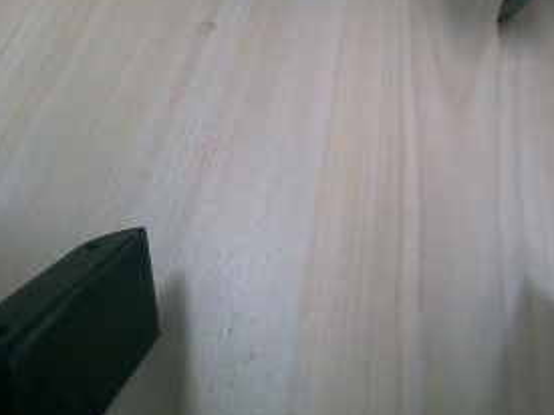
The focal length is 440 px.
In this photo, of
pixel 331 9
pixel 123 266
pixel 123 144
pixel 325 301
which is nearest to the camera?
pixel 123 266

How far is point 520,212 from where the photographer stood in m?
0.10

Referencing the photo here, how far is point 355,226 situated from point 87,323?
0.06m

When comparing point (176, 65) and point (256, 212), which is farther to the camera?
point (176, 65)

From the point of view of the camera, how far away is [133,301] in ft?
0.25

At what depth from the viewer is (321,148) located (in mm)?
119

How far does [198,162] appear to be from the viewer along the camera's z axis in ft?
0.39

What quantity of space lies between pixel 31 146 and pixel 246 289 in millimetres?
73

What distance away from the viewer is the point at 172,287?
0.340 feet

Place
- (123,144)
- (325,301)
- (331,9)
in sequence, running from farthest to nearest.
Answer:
(331,9) > (123,144) > (325,301)

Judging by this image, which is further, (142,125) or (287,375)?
(142,125)

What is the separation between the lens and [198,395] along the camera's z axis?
9.2 cm

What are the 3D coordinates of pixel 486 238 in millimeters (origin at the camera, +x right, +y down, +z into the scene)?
(51, 8, 103)

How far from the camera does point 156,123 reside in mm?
127

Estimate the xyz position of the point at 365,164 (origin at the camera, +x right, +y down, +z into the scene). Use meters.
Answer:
(0.024, -0.012, 0.115)

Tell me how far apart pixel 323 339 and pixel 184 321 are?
0.03 m

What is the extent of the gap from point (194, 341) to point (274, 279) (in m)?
0.02

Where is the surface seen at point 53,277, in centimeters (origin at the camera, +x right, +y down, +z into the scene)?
(-3.2, 1.0, 6.6)

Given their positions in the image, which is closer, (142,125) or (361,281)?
(361,281)

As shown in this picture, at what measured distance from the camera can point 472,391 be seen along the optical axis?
87 mm

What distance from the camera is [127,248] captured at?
0.249 ft
